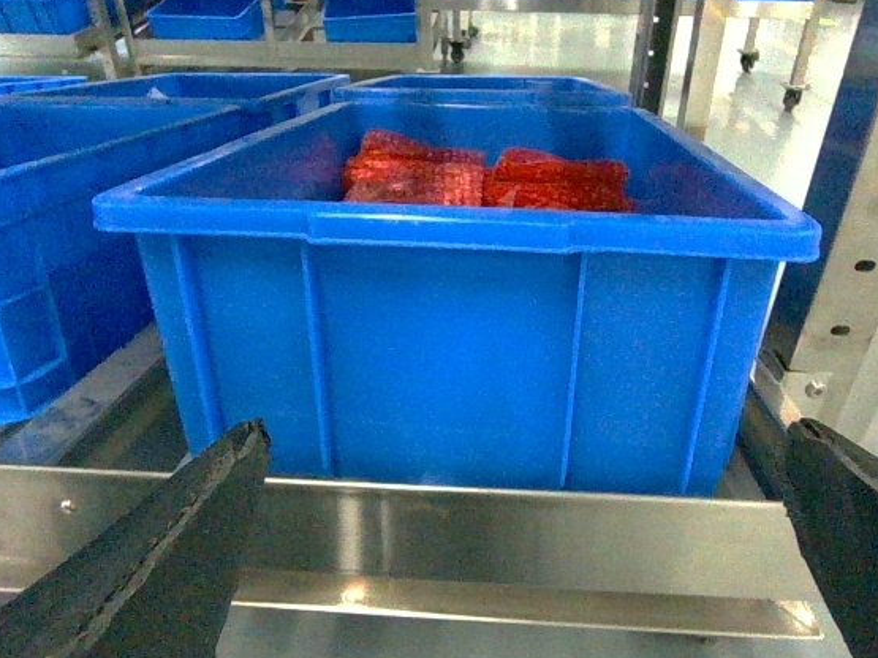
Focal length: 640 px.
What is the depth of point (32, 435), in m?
0.382
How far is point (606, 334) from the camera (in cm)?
31.9
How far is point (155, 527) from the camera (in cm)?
7.4
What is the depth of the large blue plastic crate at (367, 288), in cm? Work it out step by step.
Real span ~ 31.2 cm
Opposite edges: (149, 280), (765, 305)
Span in pixels = sqrt((765 - 149)**2 + (305 - 280)**2) = 617 px
Depth = focal length * real span / span in pixels = 640 * 31.2 / 617 = 32.4 cm
